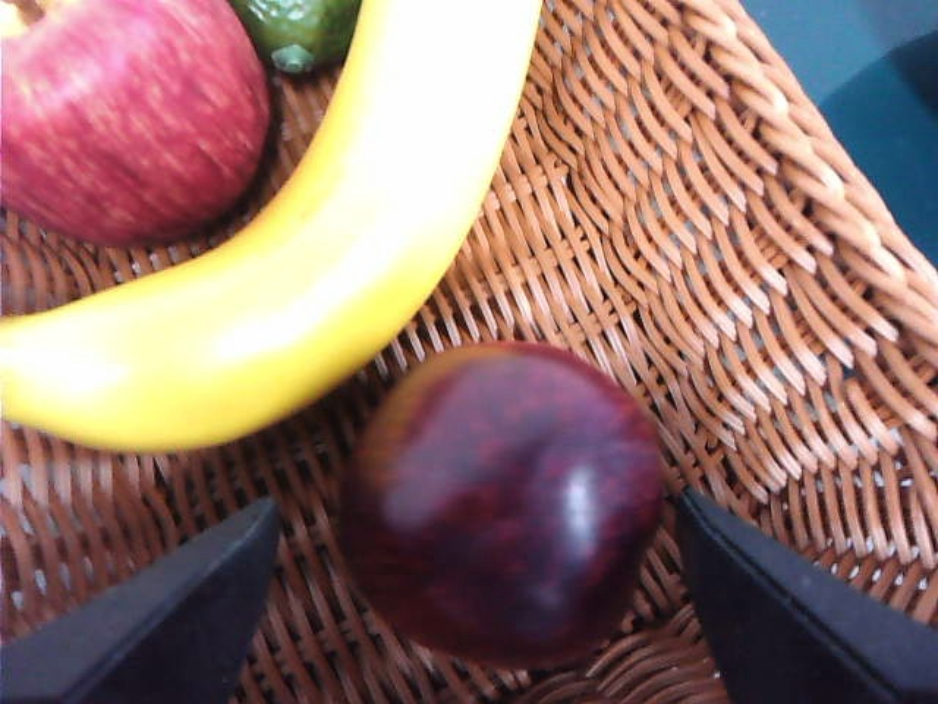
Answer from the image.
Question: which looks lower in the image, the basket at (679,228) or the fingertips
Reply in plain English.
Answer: The fingertips are lower in the image.

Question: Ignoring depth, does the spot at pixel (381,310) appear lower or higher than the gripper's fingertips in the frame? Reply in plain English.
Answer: The spot at pixel (381,310) is higher in the frame.

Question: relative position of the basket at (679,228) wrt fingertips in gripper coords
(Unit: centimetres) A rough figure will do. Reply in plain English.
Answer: The fingertips need to go 5 cm to the right, 4 cm up and 6 cm forward.

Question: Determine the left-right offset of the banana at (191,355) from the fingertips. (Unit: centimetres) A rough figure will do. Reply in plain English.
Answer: For the banana at (191,355): 6 cm to the left.

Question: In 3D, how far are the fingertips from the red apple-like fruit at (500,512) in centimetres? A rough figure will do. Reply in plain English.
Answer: Close to 2 cm.

